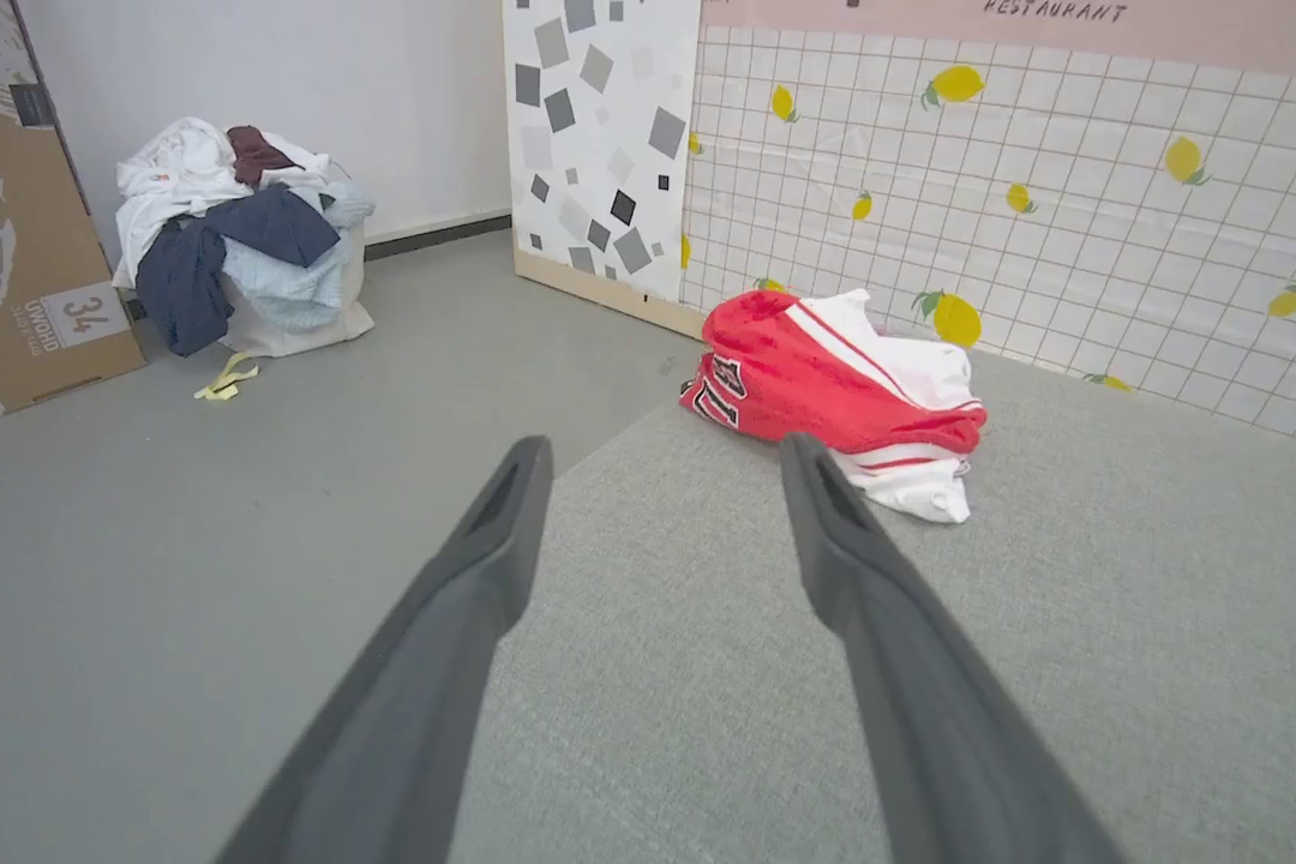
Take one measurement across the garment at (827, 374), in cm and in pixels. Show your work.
Real size ~ 19.4 cm
Edge pixels: (708, 316), (975, 448)
Size in the image = sqrt((975 - 708)**2 + (448 - 316)**2) = 298 px
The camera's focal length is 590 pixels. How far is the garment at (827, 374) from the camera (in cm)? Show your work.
Depth = focal length * real size / size in the image = 590 * 19.4 / 298 = 38.4 cm
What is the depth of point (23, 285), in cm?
99.4
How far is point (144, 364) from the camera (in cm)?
120.0
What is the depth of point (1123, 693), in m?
0.238
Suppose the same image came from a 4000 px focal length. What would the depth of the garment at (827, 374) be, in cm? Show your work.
Depth = focal length * real size / size in the image = 4000 * 19.4 / 298 = 260.4 cm
